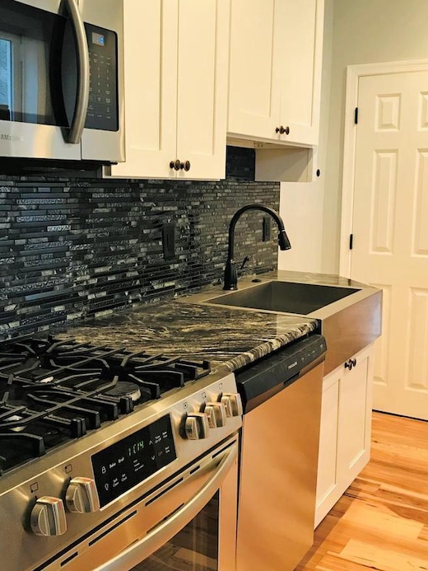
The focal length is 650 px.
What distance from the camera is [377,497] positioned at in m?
2.98

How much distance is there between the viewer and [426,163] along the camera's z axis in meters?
3.78

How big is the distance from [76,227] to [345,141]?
240 cm

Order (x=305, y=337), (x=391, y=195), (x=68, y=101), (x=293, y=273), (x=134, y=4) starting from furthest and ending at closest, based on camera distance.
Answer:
(x=391, y=195), (x=293, y=273), (x=305, y=337), (x=134, y=4), (x=68, y=101)

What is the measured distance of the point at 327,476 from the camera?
8.41 feet

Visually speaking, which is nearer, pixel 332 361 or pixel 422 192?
pixel 332 361

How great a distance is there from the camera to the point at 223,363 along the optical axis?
5.57ft

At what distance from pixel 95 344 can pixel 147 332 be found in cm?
20

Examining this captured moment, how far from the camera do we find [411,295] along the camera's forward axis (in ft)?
12.8

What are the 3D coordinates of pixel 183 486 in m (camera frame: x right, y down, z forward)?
(-0.07, 0.45, 1.47)

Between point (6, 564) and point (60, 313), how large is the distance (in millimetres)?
1073

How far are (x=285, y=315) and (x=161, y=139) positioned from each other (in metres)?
0.77

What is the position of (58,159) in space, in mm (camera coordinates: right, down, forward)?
(-353, -287, 1481)

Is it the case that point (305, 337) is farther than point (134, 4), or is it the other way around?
point (305, 337)

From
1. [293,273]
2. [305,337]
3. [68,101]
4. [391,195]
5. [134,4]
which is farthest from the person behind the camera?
[391,195]

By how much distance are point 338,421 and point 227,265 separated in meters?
0.79

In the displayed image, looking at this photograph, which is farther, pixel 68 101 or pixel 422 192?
pixel 422 192

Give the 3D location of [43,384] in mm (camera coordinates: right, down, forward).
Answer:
(-375, 217, 1441)

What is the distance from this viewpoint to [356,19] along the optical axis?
385 centimetres

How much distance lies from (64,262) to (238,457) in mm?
800

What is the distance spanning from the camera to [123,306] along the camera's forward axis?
2.29 meters

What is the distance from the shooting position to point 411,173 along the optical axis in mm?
3831

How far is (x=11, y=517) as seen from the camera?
1.02m
